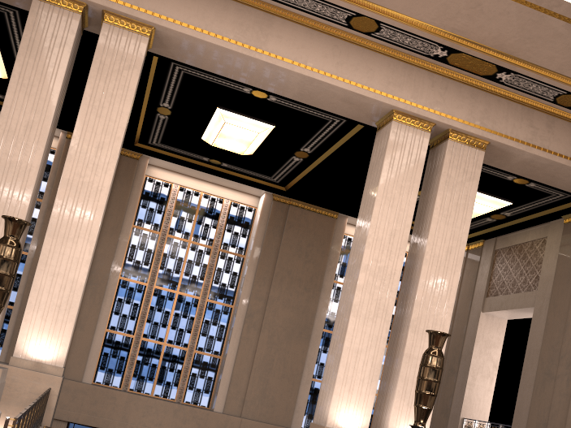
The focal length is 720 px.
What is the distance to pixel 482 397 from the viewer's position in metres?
16.8

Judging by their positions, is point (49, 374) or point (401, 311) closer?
point (49, 374)

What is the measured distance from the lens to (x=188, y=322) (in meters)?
17.8

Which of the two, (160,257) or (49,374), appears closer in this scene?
(49,374)

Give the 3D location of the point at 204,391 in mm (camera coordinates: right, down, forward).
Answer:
(-2050, 4462, 17609)

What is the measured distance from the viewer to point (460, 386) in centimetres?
1701

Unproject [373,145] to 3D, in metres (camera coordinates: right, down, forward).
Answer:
(1.65, -1.26, 13.80)

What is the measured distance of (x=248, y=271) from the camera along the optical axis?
1792 centimetres

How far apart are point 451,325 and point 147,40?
10966 mm

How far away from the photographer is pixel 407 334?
453 inches

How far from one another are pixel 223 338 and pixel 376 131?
7443 millimetres

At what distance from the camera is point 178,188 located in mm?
18413

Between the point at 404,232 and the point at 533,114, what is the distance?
313cm

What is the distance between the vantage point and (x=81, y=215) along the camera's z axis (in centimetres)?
1046

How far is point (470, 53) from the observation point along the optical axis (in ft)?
38.3

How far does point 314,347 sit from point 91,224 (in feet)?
29.3

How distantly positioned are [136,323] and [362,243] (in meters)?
7.93

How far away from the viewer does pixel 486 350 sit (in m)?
17.1

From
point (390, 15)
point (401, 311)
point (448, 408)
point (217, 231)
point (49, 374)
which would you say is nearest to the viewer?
point (49, 374)

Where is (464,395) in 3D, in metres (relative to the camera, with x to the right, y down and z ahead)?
(4.27, 4.30, 16.70)

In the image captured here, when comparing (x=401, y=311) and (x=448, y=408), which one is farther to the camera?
(x=448, y=408)

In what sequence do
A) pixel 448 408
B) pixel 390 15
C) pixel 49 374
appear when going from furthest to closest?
pixel 448 408
pixel 390 15
pixel 49 374

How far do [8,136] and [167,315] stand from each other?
27.0ft
